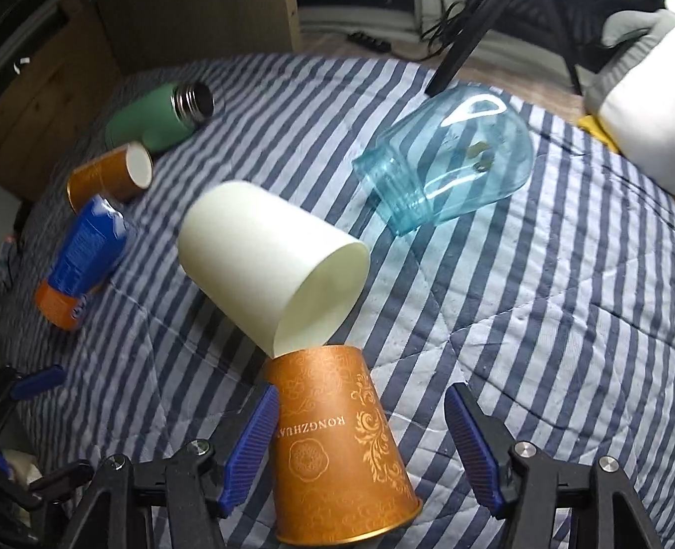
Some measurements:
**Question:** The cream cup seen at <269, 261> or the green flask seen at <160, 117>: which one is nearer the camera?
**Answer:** the cream cup

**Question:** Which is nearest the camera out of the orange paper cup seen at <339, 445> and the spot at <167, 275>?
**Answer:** the orange paper cup seen at <339, 445>

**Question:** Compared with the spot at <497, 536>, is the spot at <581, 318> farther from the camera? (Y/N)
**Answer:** Y

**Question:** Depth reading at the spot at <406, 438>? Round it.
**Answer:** roughly 16 cm

